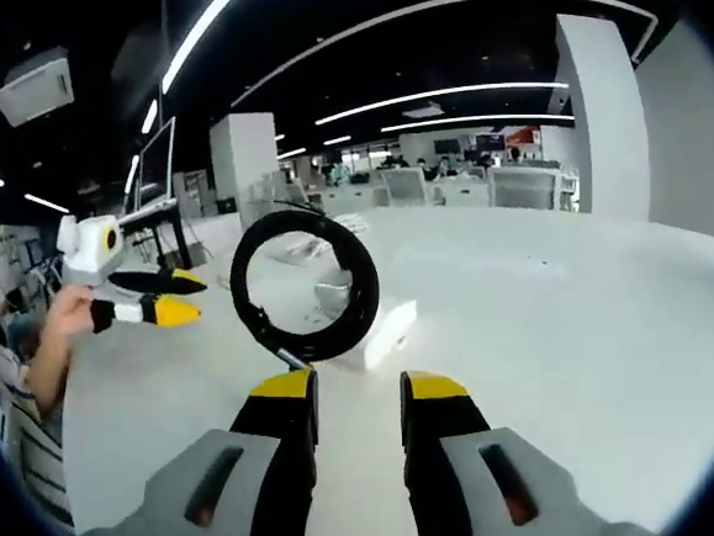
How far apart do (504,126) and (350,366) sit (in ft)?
19.594

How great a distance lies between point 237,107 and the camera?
12.382 feet

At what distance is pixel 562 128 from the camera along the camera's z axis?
3582 millimetres

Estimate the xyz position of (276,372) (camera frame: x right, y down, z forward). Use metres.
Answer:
(-0.072, 0.094, 0.213)

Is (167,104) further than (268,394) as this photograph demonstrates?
Yes

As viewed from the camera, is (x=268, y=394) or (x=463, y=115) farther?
(x=463, y=115)

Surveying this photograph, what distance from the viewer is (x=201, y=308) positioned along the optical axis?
35.0cm

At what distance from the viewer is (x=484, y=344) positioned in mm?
214

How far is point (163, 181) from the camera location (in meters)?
0.549

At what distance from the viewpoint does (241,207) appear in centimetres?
412.6

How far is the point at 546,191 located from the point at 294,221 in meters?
1.497

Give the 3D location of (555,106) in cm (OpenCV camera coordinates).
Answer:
(375.7, -302.2, 309.3)

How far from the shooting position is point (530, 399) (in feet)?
0.459

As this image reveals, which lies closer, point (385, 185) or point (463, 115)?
point (385, 185)

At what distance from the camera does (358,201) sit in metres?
2.802

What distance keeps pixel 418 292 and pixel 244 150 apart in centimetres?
471.6

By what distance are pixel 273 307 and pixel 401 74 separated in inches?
172.93
